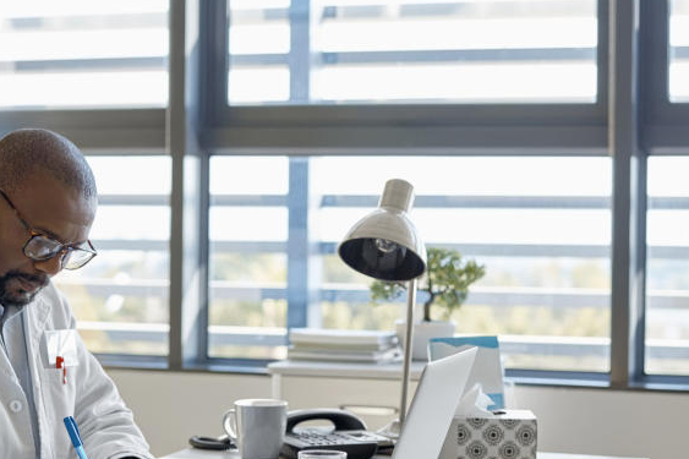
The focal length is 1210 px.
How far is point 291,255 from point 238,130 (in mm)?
451

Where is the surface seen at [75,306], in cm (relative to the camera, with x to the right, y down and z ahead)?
(-93, 27, 418)

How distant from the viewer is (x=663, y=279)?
3694 mm

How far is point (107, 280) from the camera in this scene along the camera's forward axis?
414cm

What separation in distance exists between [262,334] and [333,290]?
287 mm

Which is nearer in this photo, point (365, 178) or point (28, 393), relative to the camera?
point (28, 393)

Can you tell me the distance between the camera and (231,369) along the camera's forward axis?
3901mm

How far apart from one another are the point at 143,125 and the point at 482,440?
87.8 inches

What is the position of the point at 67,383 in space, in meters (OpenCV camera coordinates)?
(-0.52, 0.29, 2.26)

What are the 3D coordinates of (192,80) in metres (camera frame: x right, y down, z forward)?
(-0.50, -0.49, 4.00)

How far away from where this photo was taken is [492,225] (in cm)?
383

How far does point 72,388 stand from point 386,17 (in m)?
2.04

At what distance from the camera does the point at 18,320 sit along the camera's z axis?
221 centimetres

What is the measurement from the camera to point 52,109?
4162mm

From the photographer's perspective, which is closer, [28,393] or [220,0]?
[28,393]

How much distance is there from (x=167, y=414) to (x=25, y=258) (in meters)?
1.88

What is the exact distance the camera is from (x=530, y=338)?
3788 millimetres

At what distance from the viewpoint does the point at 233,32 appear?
161 inches

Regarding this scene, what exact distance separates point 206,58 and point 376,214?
79.5 inches

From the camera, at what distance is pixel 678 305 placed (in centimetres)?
368
